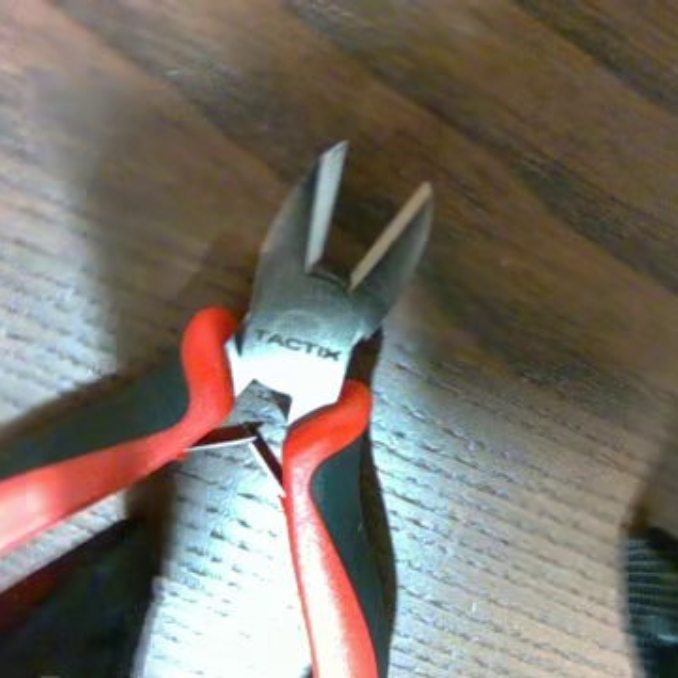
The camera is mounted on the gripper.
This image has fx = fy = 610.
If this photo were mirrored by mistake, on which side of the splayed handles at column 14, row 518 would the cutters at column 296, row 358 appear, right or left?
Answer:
left
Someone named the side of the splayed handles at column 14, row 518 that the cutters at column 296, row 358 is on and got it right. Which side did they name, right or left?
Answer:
right
